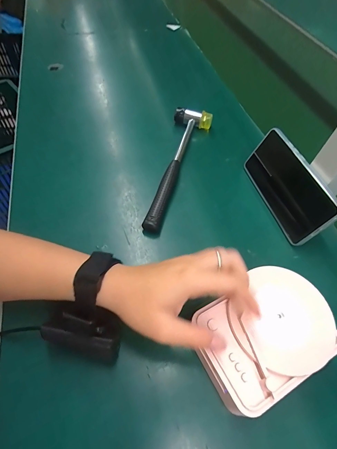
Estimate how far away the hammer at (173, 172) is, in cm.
40.7
